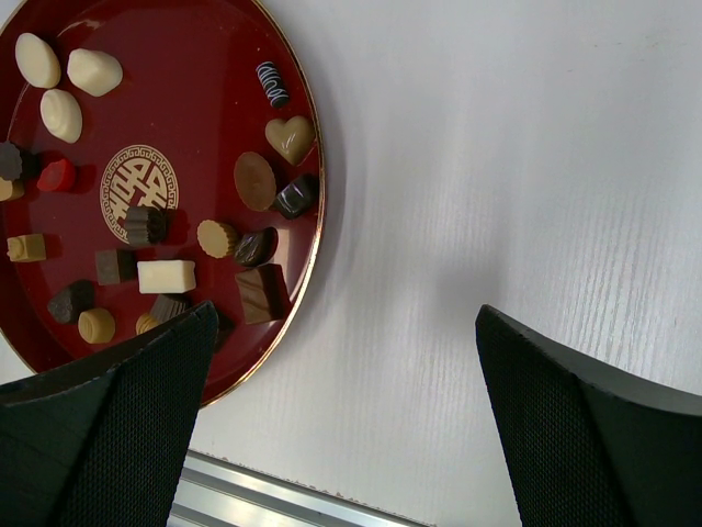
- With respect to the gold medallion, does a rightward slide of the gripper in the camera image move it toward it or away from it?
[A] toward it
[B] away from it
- [B]
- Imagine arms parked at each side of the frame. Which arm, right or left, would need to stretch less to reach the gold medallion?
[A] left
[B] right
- [A]
